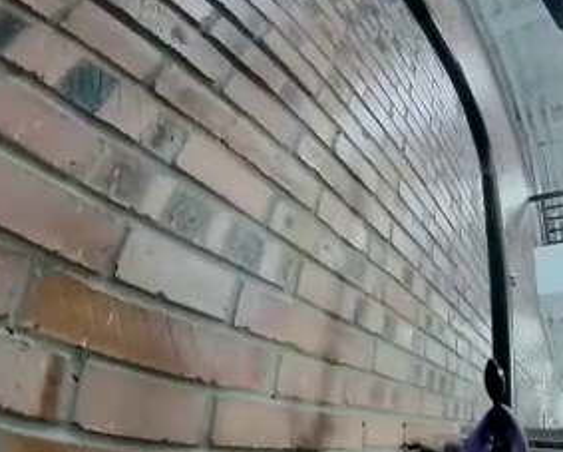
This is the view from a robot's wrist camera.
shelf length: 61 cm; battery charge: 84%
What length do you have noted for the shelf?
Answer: 61 cm
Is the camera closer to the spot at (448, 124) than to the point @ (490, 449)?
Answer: no
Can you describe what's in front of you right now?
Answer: A brick wall fills most of my view, running back at a steep slant. A dark, curved pipe or bar runs down the right side, with a small dark, pointed object near the bottom right corner. Beyond it, at the right edge, there is a pale area with a dark railing-like shape.
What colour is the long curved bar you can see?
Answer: It's black or very dark.
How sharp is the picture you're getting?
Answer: It's rather soft and slightly blurry, especially towards the right.
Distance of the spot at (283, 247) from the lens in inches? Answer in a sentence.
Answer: The spot at (283, 247) sits about 15.3in away.
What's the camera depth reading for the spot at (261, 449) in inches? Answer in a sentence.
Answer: The depth is 11.0in.
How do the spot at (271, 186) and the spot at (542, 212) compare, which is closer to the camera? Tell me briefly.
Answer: The spot at (271, 186), by the look of it.
